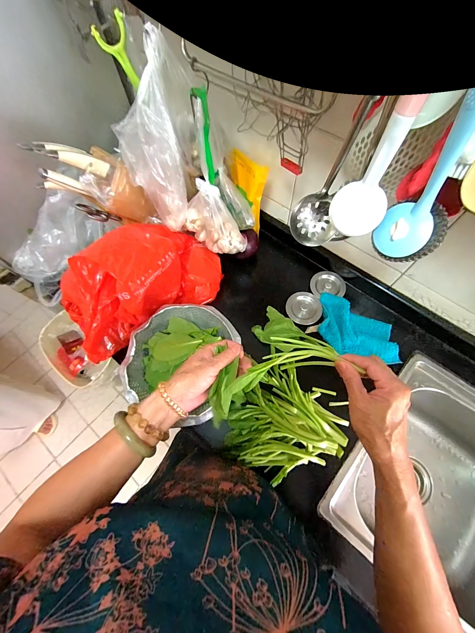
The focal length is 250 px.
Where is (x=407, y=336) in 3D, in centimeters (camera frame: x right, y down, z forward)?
(43.1, 5.1, 64.6)

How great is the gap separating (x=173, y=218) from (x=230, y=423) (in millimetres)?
441

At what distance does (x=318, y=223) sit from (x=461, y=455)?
2.622ft

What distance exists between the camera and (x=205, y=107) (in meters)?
0.401

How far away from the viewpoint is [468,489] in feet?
2.229

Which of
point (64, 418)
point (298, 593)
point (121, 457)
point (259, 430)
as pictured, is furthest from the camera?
point (64, 418)

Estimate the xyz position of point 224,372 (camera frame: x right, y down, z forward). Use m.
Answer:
(-0.020, 0.085, 0.386)

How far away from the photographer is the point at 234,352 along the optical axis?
0.385 m

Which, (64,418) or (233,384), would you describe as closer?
(233,384)

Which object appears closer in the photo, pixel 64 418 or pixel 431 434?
pixel 431 434

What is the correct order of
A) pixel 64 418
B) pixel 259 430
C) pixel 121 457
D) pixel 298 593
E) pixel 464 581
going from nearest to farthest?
pixel 298 593 < pixel 121 457 < pixel 259 430 < pixel 464 581 < pixel 64 418

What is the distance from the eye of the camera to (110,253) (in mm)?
427

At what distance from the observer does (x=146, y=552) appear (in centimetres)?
19.7

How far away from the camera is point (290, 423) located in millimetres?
477

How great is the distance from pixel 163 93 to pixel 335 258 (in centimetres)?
51.4

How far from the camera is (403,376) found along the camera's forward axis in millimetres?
596

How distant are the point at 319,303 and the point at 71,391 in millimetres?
1512

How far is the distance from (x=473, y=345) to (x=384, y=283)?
229mm

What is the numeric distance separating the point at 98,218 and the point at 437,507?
112.9 centimetres

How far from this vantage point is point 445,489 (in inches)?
27.22

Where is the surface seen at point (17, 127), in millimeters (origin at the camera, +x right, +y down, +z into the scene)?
(-501, -430, 581)

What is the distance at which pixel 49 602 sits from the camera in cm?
15.7
